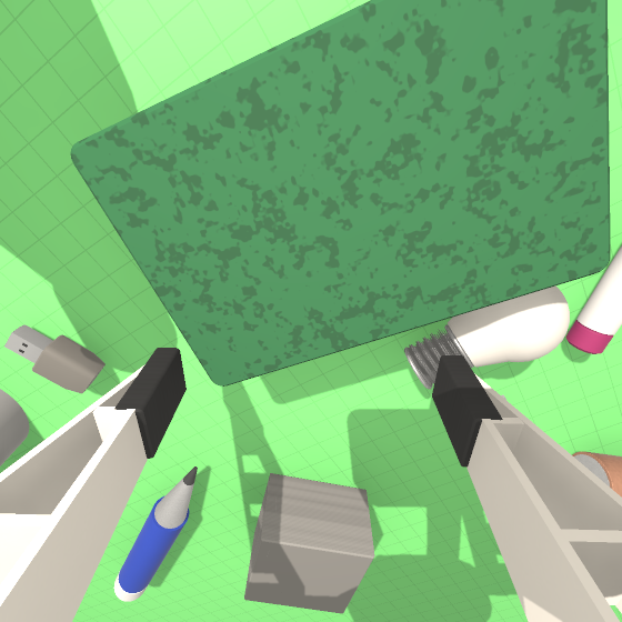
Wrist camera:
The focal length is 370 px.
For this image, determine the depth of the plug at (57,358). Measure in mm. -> 134
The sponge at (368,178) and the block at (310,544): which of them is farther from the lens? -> block
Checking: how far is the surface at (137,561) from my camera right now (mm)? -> 185
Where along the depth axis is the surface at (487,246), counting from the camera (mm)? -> 84
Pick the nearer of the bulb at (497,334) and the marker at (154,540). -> bulb
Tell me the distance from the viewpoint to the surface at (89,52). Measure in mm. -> 100
